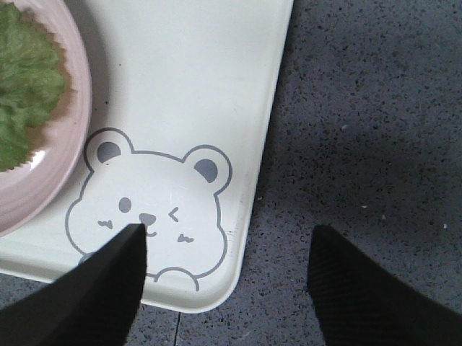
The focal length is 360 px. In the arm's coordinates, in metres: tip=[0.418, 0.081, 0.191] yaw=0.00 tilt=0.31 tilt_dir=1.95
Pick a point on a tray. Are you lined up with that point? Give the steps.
Tray: at (169, 162)
Where the gripper would land: (247, 195)
Gap right in the picture ≈ -0.054 m
Gap up in the picture ≈ 0.019 m
Picture right, in the arm's axes = (cos(yaw), sin(yaw)) = (cos(0.00), sin(0.00)) = (1.000, 0.000)
Picture up, in the arm's axes = (-sin(yaw), cos(yaw)) = (0.000, 1.000)
Move = gap right × picture right + gap up × picture up = -0.054 × (1.000, 0.000) + 0.019 × (0.000, 1.000) = (-0.054, 0.019) m
New position = tip + move = (0.418, 0.081) + (-0.054, 0.019) = (0.364, 0.100) m
Length of the move = √((-0.054)² + 0.019²) = 0.057 m
Lined up (within 0.02 m)? 0.057 ≥ 0.02, so no
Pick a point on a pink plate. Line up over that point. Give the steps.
Pink plate: at (29, 187)
Where the gripper would land: (247, 195)
Gap right in the picture ≈ -0.152 m
Gap up in the picture ≈ -0.001 m
Picture right, in the arm's axes = (cos(yaw), sin(yaw)) = (cos(0.00), sin(0.00)) = (1.000, 0.000)
Picture up, in the arm's axes = (-sin(yaw), cos(yaw)) = (0.000, 1.000)
Move = gap right × picture right + gap up × picture up = -0.152 × (1.000, 0.000) + (-0.001) × (0.000, 1.000) = (-0.152, -0.001) m
New position = tip + move = (0.418, 0.081) + (-0.152, -0.001) = (0.266, 0.080) m
Length of the move = √((-0.152)² + (-0.001)²) = 0.152 m
Lined up to begin with (within 0.02 m)? 0.152 ≥ 0.02, so no
